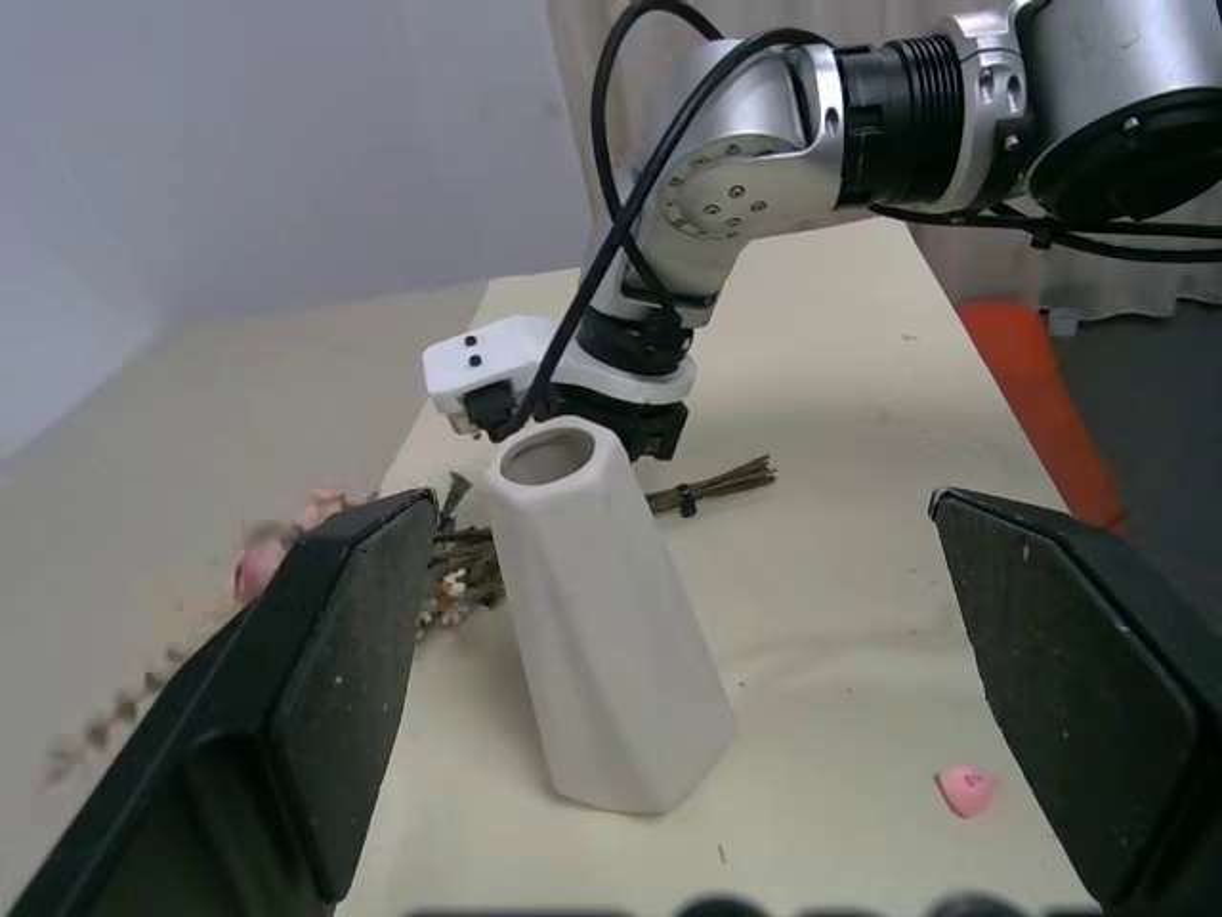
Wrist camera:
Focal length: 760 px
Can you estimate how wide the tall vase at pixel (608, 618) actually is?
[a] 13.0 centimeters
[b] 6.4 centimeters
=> [b] 6.4 centimeters
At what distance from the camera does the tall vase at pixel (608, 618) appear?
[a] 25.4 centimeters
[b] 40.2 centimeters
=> [a] 25.4 centimeters
